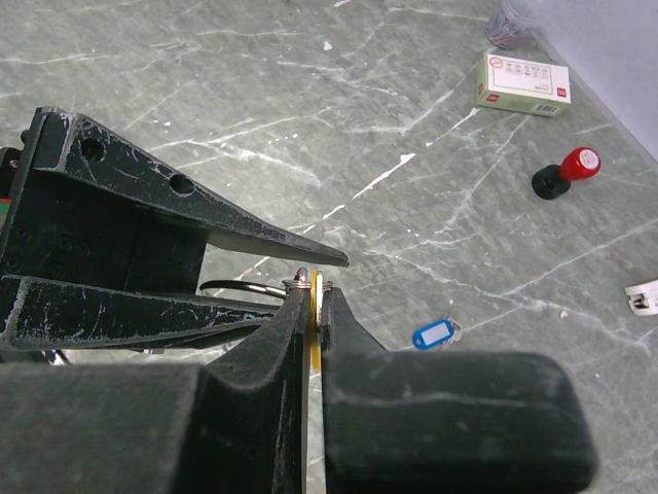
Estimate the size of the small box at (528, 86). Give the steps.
True span: about 11.7 cm
Edges: (477, 78), (570, 94)
Apparent span = sqrt((570 - 477)^2 + (94 - 78)^2) = 94 px
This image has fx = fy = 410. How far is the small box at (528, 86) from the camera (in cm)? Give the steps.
Distance from the camera = focal length * true span / apparent span = 410 * 11.7 / 94 = 51.0 cm
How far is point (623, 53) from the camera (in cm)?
52.3
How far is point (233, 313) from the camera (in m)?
0.162
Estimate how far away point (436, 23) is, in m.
0.550
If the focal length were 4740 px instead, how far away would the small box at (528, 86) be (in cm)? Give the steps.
Distance from the camera = focal length * true span / apparent span = 4740 * 11.7 / 94 = 590.0 cm
